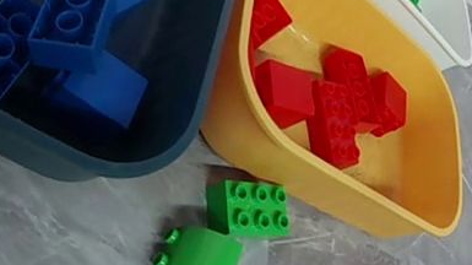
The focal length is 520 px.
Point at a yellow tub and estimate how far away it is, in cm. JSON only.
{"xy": [243, 134], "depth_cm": 28.1}
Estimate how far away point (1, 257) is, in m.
0.221
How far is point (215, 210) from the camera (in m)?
0.295
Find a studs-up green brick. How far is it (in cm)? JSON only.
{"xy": [243, 209], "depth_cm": 29.2}
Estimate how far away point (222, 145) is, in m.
0.301
